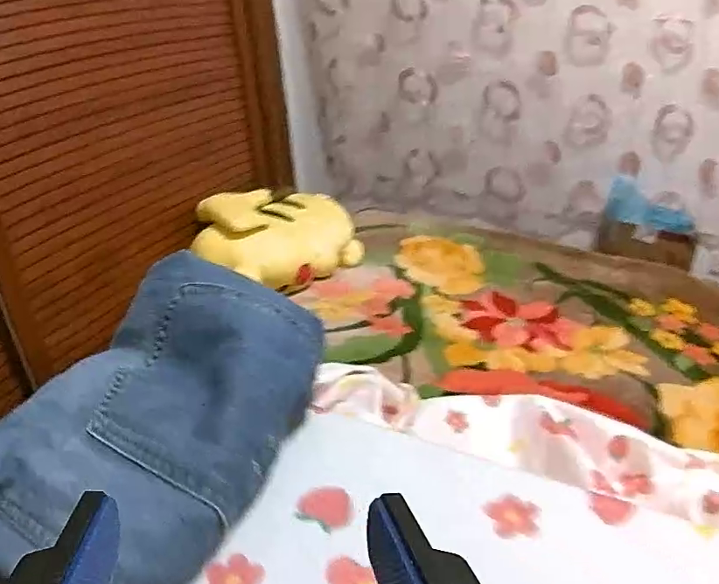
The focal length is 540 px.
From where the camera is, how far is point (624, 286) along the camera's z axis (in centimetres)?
107.9

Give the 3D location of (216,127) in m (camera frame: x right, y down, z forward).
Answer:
(-0.271, -0.334, 1.028)

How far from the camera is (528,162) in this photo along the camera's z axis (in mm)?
1766

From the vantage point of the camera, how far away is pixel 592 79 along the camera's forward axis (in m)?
1.554

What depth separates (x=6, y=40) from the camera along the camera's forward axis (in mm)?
598

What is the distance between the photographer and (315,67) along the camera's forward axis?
1.977 metres

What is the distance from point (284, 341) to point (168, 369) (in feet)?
0.279

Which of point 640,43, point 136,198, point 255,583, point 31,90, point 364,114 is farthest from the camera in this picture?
point 364,114

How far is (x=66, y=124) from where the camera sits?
0.724 metres

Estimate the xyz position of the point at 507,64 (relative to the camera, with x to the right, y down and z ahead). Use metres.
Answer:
(0.516, -0.753, 1.658)

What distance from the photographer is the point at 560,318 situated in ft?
3.160

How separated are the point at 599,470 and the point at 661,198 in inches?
54.52

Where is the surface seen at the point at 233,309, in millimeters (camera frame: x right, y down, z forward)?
(-87, 12, 371)

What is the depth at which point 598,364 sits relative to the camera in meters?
0.839

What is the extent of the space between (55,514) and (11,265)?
1.888 ft

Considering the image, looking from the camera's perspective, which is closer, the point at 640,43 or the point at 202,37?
the point at 202,37

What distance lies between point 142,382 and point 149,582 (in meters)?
0.151

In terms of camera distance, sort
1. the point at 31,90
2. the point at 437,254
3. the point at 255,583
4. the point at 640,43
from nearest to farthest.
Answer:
the point at 255,583 < the point at 31,90 < the point at 437,254 < the point at 640,43

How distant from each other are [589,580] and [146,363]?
0.330 meters

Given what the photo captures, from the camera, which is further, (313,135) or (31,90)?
(313,135)

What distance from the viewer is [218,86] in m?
1.017

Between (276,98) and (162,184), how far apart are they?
393 mm
